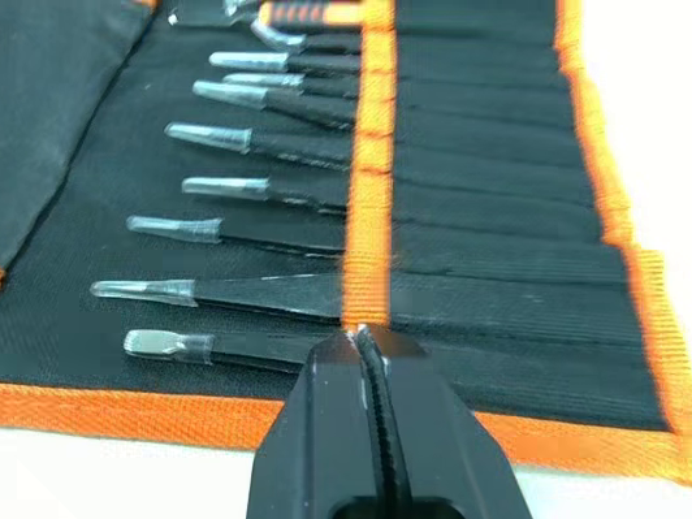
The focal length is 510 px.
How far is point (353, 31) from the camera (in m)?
0.170
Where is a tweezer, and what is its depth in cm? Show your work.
Position in the image: (327, 111)
Opposite edges: (194, 85), (354, 116)
Size in pixels = sqrt((354 - 194)^2 + (116 - 85)^2) = 163 px
True size ≈ 5.2 cm
Distance from the camera = focal length * true size / size in pixels = 510 * 5.2 / 163 = 16.3 cm
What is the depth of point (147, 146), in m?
0.146
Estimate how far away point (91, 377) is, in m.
0.107
